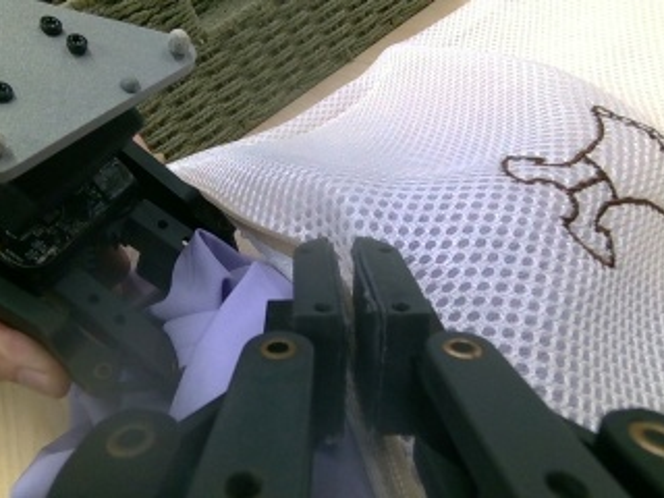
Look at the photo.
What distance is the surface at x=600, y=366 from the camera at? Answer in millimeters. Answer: 110 mm
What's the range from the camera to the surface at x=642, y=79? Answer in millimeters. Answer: 234 mm
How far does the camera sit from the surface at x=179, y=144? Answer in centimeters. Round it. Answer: 30 cm
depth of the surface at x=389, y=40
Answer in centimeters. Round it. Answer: 35 cm
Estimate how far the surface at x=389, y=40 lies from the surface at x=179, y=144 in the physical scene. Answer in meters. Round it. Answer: 0.18 m
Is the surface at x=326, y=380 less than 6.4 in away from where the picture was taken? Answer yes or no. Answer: yes
